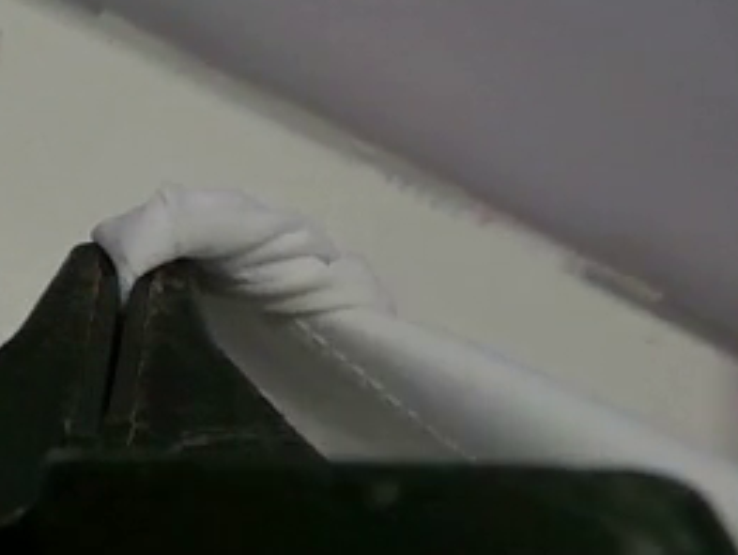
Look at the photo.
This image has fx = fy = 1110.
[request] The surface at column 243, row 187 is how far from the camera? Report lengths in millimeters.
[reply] ~703 mm
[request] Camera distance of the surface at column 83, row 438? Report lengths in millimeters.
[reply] ~84 mm
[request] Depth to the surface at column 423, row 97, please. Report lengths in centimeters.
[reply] ~74.4 cm
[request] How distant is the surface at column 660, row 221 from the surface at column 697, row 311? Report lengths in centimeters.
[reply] ~10.0 cm
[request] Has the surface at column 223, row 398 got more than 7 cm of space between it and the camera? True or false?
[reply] true
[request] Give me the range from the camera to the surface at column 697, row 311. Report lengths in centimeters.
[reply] ~87.6 cm
